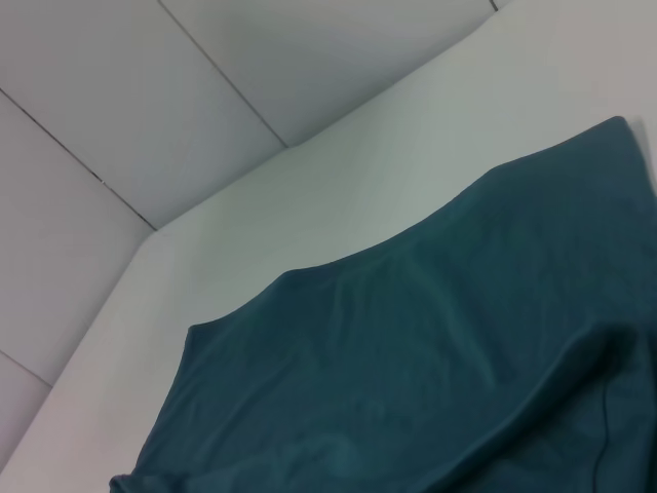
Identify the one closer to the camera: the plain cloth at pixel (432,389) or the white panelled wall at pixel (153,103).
The plain cloth
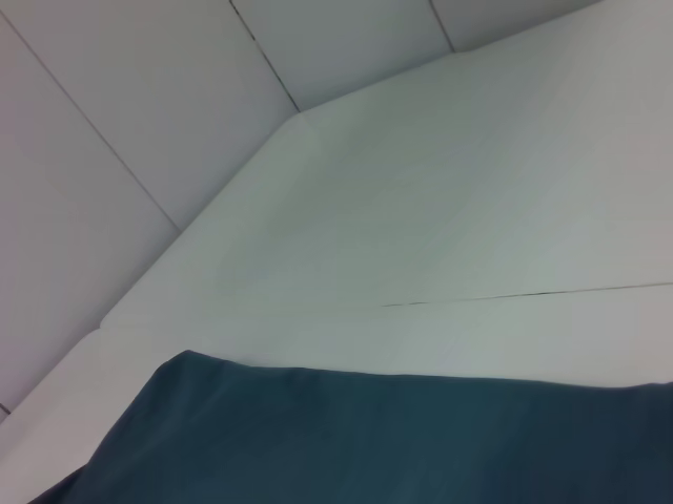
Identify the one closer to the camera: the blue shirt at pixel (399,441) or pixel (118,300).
The blue shirt at pixel (399,441)
